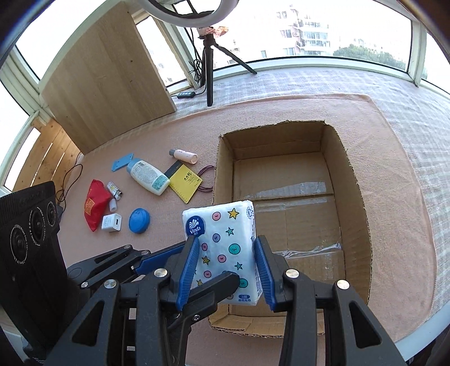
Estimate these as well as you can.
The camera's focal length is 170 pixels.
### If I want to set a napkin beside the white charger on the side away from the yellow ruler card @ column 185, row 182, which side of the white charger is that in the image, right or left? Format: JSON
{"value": "left"}

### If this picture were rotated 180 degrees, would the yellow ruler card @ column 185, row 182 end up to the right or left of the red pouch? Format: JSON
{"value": "left"}

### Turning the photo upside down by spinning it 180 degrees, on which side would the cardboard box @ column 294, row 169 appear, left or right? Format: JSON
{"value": "left"}

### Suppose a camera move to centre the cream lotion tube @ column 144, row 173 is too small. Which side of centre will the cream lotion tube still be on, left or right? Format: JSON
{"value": "left"}

